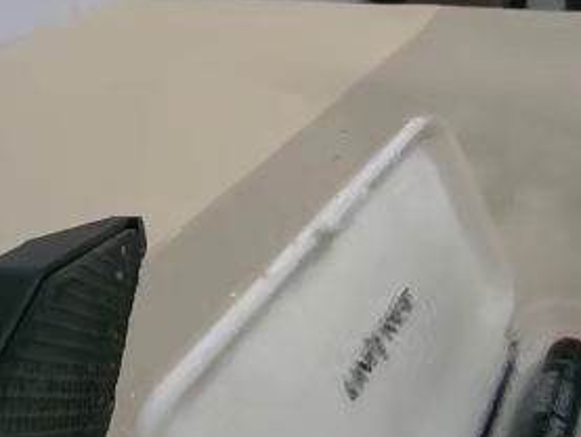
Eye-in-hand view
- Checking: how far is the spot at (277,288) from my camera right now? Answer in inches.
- About 8.1 inches
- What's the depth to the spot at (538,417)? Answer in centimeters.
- About 26.5 centimeters
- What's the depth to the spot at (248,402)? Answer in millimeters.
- About 191 millimeters
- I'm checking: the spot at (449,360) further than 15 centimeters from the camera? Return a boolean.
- True
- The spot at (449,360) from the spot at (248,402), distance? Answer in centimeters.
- About 10.9 centimeters
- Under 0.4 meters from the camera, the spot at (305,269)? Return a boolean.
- True
